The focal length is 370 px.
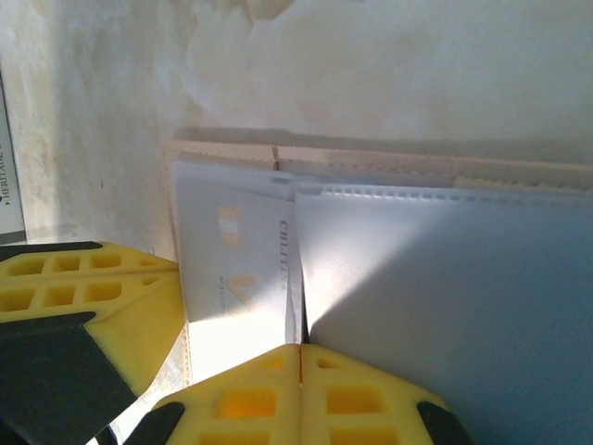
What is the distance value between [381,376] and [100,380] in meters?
0.09

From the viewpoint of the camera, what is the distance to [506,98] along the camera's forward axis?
0.06 meters

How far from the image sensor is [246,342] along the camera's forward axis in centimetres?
10.8

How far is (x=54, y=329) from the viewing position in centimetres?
9.7

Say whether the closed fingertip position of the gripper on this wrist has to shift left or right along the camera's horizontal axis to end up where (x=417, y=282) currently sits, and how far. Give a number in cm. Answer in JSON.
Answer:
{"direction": "right", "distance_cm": 2.2}

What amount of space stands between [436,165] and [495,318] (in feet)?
0.09

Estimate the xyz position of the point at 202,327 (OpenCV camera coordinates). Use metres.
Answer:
(-0.032, 0.035, 0.124)

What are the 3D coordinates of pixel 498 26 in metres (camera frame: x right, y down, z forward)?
(0.032, -0.032, 0.057)

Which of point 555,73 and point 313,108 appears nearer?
point 555,73

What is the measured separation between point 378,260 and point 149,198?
11.5cm

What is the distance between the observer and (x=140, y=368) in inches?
4.57

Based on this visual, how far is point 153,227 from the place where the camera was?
0.16 m

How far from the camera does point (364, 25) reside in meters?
0.07

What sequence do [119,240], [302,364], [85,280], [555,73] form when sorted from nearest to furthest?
[555,73]
[302,364]
[85,280]
[119,240]

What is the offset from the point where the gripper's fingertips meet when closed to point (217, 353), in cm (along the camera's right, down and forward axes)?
(-2.7, 0.7, 2.8)

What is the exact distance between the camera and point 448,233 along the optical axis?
6.4 cm

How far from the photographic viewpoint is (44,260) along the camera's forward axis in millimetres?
127

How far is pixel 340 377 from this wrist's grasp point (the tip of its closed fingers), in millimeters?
23

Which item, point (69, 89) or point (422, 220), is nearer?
point (422, 220)

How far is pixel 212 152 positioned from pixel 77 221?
0.17 meters

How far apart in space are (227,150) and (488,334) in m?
0.08

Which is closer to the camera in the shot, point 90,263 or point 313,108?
point 313,108

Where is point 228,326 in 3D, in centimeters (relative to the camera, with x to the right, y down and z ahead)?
(-2.1, 3.1, 11.3)

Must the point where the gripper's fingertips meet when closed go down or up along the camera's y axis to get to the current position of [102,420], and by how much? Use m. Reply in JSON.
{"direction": "down", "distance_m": 0.027}

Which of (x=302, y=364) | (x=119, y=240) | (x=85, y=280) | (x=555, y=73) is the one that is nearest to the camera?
(x=555, y=73)

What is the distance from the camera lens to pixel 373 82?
74 mm

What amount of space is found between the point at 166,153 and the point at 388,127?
9.4 cm
